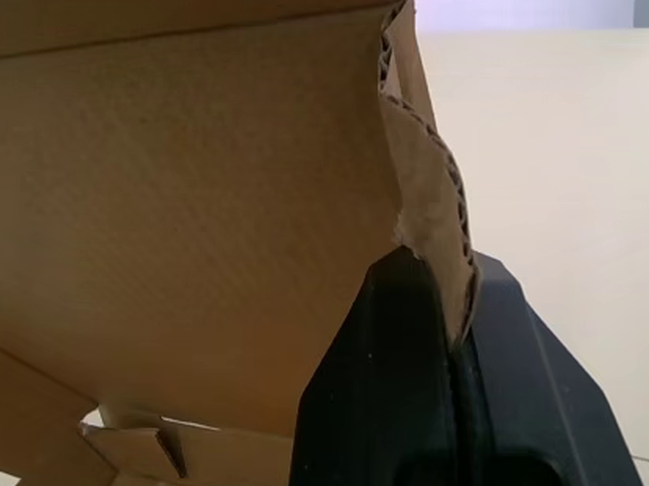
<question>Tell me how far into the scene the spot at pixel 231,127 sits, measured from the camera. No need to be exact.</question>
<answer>roughly 11 cm</answer>
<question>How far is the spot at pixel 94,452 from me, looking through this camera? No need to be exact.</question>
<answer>roughly 31 cm</answer>
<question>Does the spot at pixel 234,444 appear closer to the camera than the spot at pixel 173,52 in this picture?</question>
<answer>no</answer>
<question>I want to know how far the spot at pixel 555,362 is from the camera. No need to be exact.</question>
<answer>roughly 7 cm</answer>
